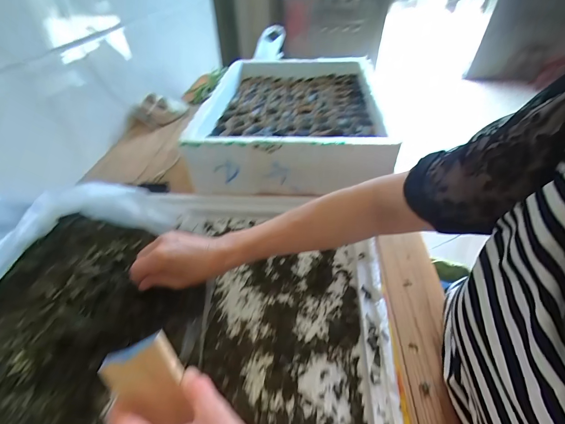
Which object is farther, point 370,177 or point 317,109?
point 317,109

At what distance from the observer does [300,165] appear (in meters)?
0.48

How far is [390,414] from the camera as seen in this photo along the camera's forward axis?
28.0 centimetres

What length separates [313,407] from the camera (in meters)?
0.30

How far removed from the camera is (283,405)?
0.31m

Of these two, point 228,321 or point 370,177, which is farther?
point 370,177

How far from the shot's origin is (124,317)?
349mm

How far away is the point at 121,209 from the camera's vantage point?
0.40m

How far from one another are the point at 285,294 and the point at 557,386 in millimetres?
285

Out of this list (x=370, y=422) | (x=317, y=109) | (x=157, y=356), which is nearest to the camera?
(x=157, y=356)

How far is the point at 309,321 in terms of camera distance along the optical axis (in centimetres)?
37.5

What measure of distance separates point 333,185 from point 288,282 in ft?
0.63

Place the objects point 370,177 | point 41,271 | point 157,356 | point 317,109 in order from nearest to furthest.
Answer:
point 157,356 < point 41,271 < point 370,177 < point 317,109

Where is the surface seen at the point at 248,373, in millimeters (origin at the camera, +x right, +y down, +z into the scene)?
(-41, 194, 333)

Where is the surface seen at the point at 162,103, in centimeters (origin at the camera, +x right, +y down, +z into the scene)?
(-35.5, -32.0, 82.2)

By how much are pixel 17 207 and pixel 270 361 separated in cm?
38.7

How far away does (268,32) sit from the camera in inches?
48.33

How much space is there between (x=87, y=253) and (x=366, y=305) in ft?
1.24

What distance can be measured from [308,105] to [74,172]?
588 millimetres

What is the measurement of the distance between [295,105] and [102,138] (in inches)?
20.08

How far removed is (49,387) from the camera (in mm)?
290

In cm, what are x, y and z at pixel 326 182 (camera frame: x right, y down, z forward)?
(8.0, -5.3, 49.7)

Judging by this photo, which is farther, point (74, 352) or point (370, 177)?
point (370, 177)
